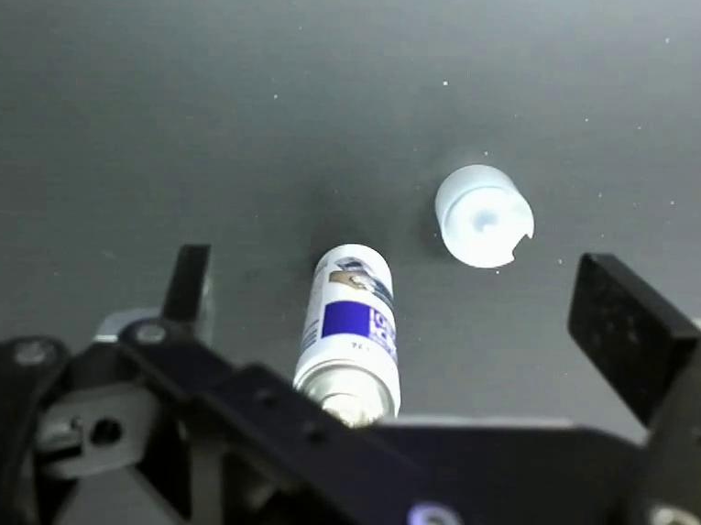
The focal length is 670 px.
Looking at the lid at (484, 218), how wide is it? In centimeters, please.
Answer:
It's about 5.9 cm across.
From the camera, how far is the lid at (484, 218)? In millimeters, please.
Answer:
It's about 449 mm away.
